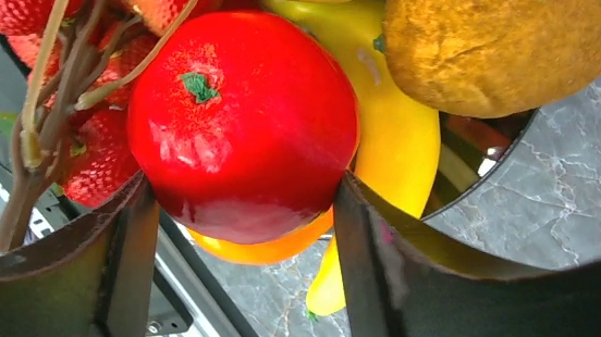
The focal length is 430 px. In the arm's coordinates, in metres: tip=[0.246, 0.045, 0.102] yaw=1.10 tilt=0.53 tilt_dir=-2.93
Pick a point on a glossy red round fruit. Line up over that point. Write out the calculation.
Glossy red round fruit: at (245, 122)
Going straight down, the gripper lands at: (248, 182)
Error right in the picture ≈ 0.005 m
Error up in the picture ≈ 0.032 m
Picture right, in the arm's axes = (cos(yaw), sin(yaw)) = (cos(1.10), sin(1.10)) = (0.454, 0.891)
Picture up, in the arm's axes = (-sin(yaw), cos(yaw)) = (-0.891, 0.454)
Move = error right × picture right + error up × picture up = 0.005 × (0.454, 0.891) + 0.032 × (-0.891, 0.454) = (-0.026, 0.019) m
New position = tip + move = (0.246, 0.045) + (-0.026, 0.019) = (0.220, 0.064) m
Distance to move = √((-0.026)² + 0.019²) = 0.032 m
Lined up already (within 0.02 m)? 0.032 ≥ 0.02, so no
